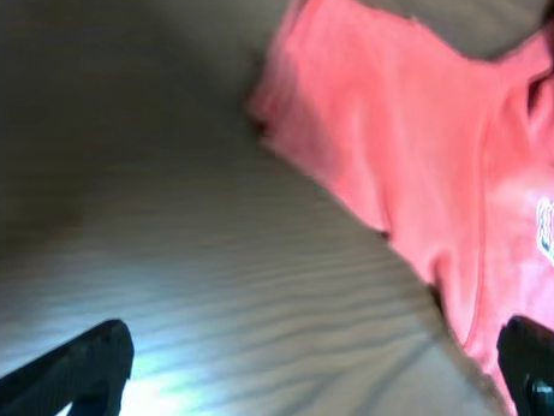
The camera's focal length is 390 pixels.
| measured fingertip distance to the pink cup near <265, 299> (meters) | pink cup not found |
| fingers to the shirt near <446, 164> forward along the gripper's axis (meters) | 0.142 |
